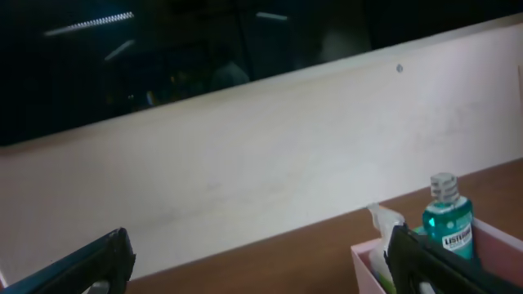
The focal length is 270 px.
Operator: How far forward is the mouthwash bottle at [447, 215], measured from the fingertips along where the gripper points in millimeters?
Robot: 216
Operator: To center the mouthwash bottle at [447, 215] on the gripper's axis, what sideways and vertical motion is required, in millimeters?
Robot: 257 right, then 172 down
